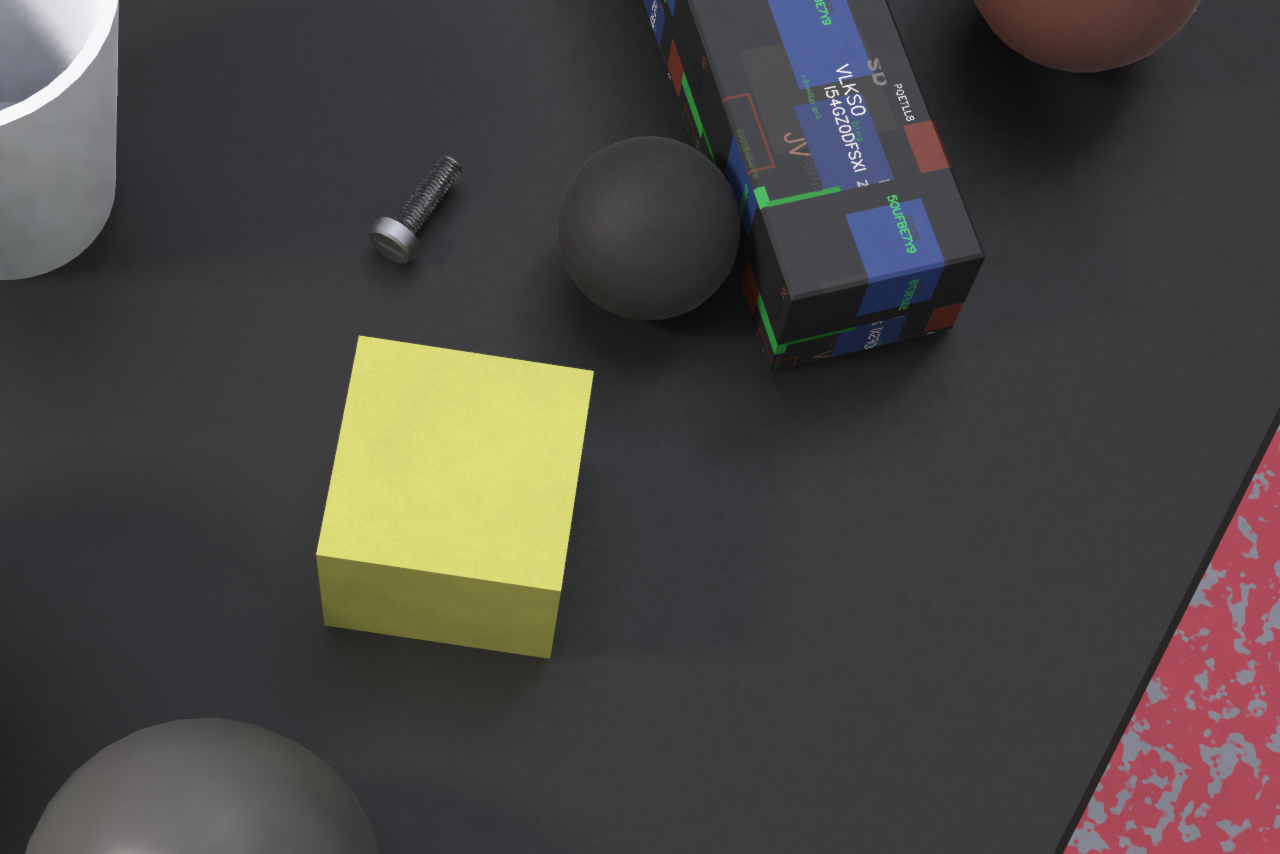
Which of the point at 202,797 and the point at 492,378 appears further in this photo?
the point at 492,378

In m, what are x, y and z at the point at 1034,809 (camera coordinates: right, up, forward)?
(0.082, -0.079, 0.491)

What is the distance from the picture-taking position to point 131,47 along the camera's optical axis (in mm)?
545

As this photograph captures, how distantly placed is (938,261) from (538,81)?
111 mm

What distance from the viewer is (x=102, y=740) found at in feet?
1.575

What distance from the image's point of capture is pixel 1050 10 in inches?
20.67

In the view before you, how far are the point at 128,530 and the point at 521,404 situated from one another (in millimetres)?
92

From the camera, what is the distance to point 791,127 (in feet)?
1.667

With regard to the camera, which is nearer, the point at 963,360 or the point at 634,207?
the point at 634,207

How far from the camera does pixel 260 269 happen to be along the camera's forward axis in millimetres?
525

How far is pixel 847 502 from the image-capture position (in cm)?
51.5

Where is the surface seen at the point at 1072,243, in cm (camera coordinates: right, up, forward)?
(10.0, 4.2, 54.5)

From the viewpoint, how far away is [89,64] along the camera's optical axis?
17.78 inches

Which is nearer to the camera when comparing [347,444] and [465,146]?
[347,444]

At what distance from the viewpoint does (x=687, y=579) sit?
504 millimetres

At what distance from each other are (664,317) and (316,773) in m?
0.136

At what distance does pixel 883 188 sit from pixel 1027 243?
0.181ft
